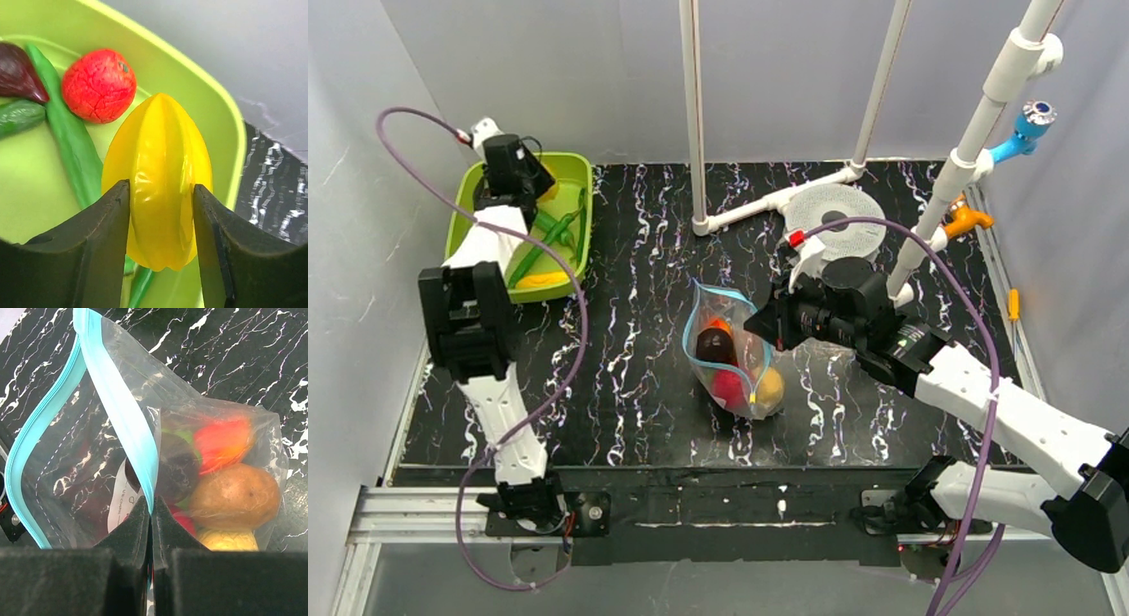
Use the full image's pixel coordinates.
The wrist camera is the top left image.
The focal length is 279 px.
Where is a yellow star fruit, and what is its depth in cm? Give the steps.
Location: (158, 167)
Edges: (136, 263), (176, 101)
Size in pixels = √((176 - 136)² + (263 - 101)²) = 167 px
Physical size ≈ 8.8 cm
Depth = focal length · physical size / size in pixels = 279 · 8.8 / 167 = 14.7 cm
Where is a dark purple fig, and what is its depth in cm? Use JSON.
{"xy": [8, 70], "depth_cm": 23.2}
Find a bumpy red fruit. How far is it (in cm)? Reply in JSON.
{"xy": [99, 85], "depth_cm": 24.1}
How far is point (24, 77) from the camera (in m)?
0.24
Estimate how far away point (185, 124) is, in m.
0.14
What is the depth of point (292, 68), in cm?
28.1
